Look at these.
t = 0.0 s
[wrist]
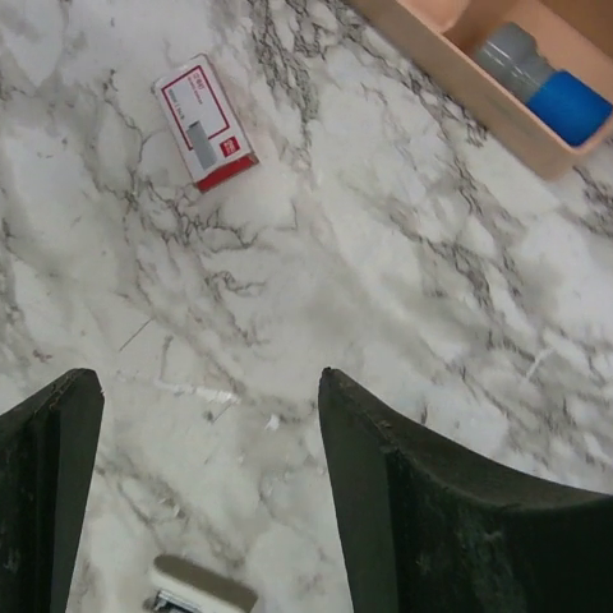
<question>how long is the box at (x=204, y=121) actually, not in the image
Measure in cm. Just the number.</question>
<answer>7.0</answer>
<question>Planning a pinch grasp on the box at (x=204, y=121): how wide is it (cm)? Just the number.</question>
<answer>3.5</answer>
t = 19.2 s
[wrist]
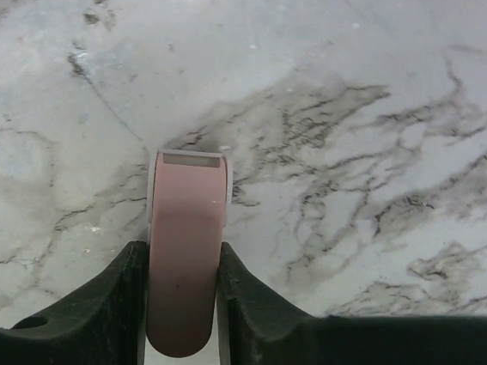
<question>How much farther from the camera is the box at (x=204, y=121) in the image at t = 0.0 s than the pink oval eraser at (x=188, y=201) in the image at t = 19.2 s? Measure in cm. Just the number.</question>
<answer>19.4</answer>
